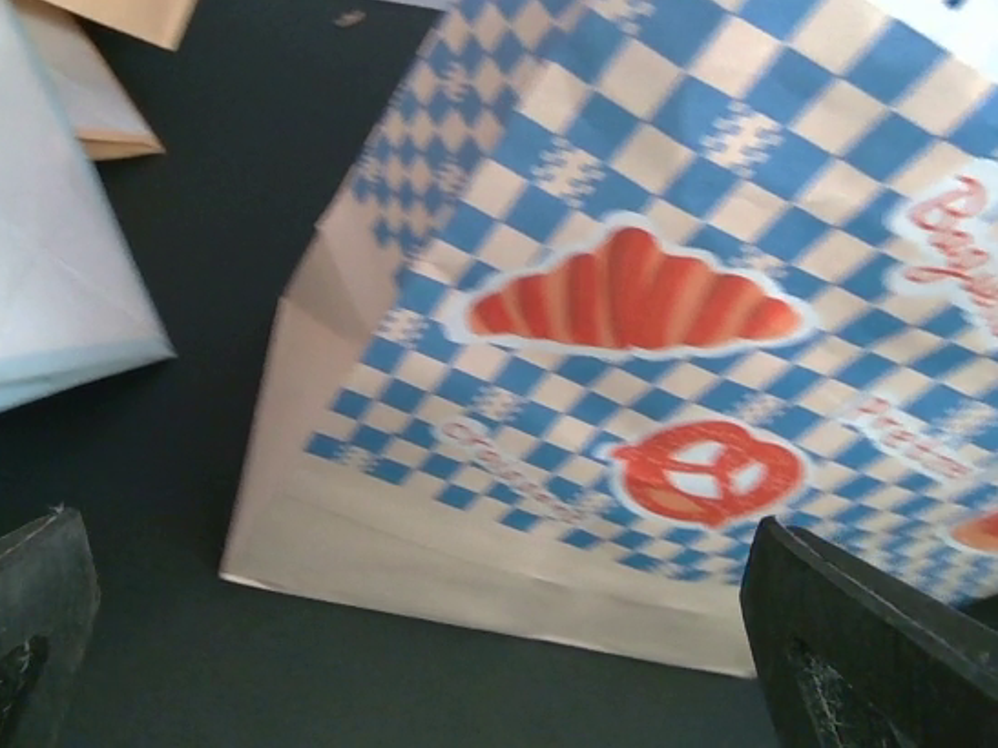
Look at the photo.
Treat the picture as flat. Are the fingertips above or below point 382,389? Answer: below
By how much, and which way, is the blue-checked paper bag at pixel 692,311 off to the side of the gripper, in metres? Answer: 0.061m to the right
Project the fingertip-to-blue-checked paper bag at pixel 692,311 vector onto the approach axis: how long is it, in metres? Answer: 0.075m
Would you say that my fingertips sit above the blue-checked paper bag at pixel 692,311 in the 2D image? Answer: no
